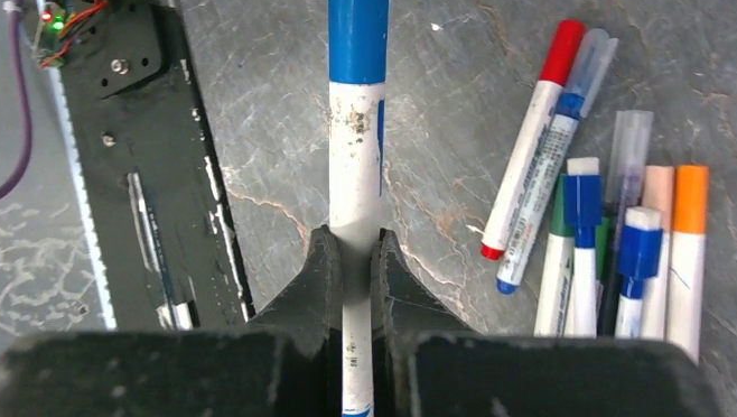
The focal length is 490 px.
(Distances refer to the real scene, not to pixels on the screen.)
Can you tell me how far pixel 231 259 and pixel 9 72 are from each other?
0.258 metres

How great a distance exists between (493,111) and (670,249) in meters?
0.105

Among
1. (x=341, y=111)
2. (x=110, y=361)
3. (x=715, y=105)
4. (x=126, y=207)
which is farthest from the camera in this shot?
(x=126, y=207)

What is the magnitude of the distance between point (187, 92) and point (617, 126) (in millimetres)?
261

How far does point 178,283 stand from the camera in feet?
1.102

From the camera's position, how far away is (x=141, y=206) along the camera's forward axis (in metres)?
0.340

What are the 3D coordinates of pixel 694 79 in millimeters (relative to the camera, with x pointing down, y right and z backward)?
(-59, 149, -217)

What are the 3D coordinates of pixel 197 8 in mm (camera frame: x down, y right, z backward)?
(-134, -114, -316)

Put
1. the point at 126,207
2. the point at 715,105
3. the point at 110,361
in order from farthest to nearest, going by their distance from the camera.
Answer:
the point at 126,207
the point at 715,105
the point at 110,361

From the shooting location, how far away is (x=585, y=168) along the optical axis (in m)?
0.217

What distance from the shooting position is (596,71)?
224 mm

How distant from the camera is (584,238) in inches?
8.68

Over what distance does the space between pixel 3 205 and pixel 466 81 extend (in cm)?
38.7

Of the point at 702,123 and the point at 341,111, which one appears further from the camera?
the point at 702,123

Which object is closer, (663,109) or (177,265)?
(663,109)

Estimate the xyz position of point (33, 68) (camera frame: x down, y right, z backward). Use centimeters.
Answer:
(-11.0, -26.6, -37.4)

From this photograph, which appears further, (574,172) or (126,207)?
(126,207)

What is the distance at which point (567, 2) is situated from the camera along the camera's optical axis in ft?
0.766

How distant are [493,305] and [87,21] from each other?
1.103ft

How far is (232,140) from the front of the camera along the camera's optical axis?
0.312m

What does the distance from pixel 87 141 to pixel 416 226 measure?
0.257 m

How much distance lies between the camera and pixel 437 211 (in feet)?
0.871

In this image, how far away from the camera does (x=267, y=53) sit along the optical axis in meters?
0.298
